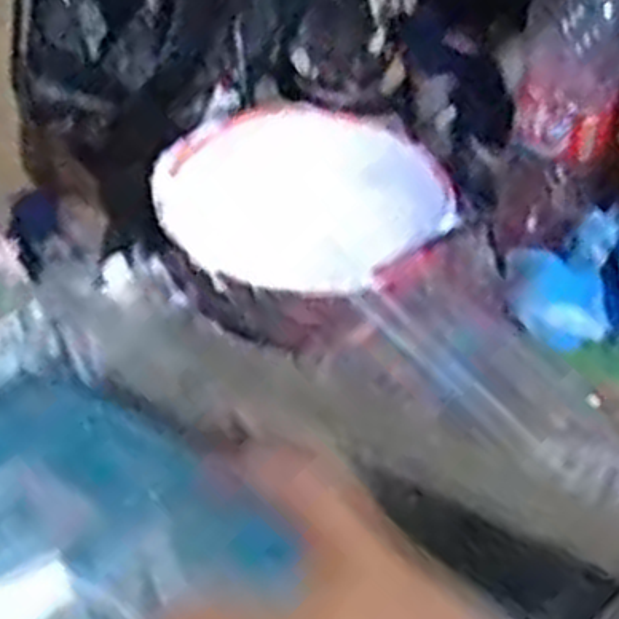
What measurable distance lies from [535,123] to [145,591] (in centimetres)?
39.5

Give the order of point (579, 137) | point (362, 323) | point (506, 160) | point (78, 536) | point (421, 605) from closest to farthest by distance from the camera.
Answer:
point (421, 605) < point (78, 536) < point (362, 323) < point (579, 137) < point (506, 160)

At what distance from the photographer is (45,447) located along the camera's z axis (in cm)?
61.9

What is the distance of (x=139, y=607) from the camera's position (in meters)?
0.497

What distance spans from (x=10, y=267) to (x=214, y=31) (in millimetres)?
201

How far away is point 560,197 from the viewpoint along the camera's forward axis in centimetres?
78.0

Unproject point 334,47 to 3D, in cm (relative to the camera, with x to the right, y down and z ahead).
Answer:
(1.9, -20.0, 94.2)

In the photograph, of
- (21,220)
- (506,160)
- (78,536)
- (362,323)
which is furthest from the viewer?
(21,220)

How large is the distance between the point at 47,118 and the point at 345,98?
0.906ft

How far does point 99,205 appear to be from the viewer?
994 millimetres

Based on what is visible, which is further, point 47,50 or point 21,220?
point 21,220

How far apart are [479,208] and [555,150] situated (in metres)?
0.091

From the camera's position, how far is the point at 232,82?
0.814 meters

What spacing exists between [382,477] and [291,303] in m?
0.217

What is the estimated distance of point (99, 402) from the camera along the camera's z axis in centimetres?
64.2

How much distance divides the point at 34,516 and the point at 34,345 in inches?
5.38

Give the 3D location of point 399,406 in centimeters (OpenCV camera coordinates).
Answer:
(5.1, 5.4, 67.9)

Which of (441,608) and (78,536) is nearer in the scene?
(441,608)

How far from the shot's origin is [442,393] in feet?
2.192

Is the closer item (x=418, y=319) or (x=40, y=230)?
(x=418, y=319)

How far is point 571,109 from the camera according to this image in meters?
0.754

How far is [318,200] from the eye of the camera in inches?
30.90

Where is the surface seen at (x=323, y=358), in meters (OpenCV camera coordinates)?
(0.008, 0.028, 0.691)
